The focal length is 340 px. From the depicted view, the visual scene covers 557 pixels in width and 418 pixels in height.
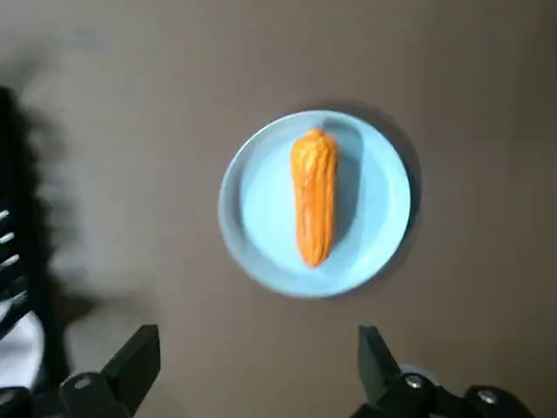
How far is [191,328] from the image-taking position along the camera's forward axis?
381mm

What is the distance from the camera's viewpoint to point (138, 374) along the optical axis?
0.118 meters

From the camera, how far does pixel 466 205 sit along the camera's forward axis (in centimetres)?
34.8

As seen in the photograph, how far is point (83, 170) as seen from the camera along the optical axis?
0.330 meters

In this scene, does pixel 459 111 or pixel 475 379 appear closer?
pixel 459 111

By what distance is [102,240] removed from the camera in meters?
0.350

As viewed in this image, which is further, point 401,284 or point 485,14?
point 401,284

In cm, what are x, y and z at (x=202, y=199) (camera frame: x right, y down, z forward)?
(-7.8, -1.1, 34.1)

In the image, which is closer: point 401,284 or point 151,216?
point 151,216

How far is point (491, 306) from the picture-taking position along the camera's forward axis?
1.252 feet

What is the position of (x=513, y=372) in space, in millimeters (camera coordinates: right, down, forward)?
(284, 197, 408)

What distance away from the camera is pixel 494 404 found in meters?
0.086

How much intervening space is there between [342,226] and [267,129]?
0.408 ft

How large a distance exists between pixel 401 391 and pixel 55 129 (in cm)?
35.9

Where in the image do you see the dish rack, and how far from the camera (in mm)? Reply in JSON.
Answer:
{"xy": [16, 296], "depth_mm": 330}

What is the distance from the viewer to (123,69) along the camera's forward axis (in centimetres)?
30.6

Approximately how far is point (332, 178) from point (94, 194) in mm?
236
